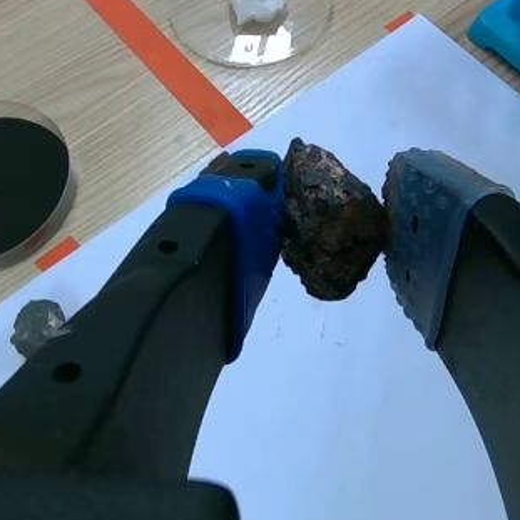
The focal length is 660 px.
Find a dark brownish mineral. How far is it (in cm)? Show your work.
Position in the image: (335, 219)
Edge pixels: (287, 219), (387, 221)
Span in pixels = √((387 - 287)² + (221 - 219)²) = 100 px
Physical span ≈ 2.3 cm
Depth = focal length × physical span / span in pixels = 660 × 2.3 / 100 = 15.2 cm
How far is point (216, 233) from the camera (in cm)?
10.8
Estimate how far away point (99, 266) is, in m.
0.29
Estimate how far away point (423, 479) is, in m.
0.25
